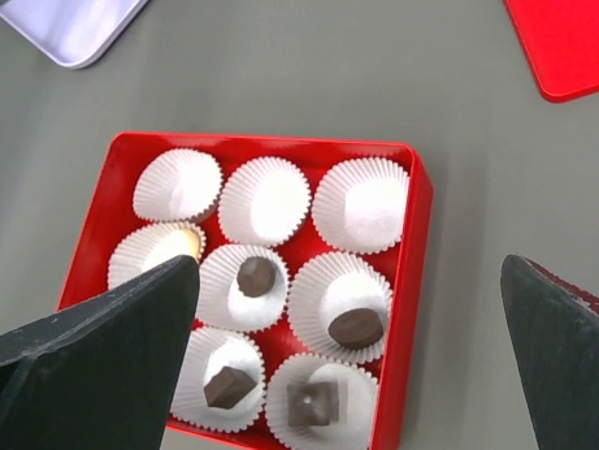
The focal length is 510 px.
The width across the chocolate at pixel 356,329 works out to 3.3 cm.
The vector from the chocolate at pixel 356,329 to the red tray at pixel 111,219 has a length of 21.6 cm.
Looking at the red tray at pixel 111,219 and the chocolate at pixel 356,329, the one further back is the red tray.
